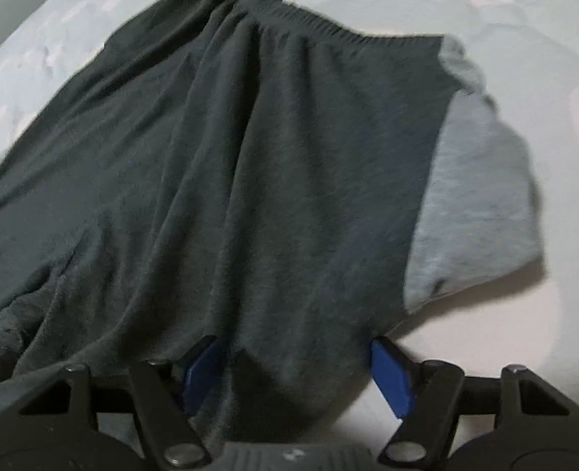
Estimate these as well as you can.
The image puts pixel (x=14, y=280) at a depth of 0.250 meters.
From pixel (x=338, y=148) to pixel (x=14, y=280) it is 0.270 meters.
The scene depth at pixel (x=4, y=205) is 0.309 meters.
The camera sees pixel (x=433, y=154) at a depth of 0.178 meters.
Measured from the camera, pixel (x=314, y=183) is 0.194 meters away.
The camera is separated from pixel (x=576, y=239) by 0.146 meters.
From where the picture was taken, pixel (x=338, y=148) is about 0.202 meters away.
